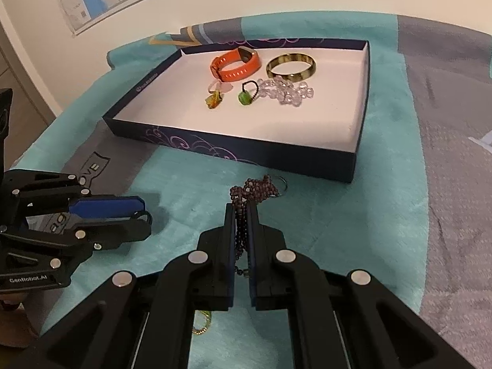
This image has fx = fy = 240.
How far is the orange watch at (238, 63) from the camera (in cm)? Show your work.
True span ≈ 6.3 cm
Edges: (213, 76), (258, 54)
Apparent span = √((258 - 213)² + (76 - 54)²) = 50 px
Distance from the camera = focal length · true span / apparent span = 240 · 6.3 / 50 = 30.2 cm
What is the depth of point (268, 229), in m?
0.099
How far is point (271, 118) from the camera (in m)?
0.232
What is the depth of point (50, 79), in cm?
97.7
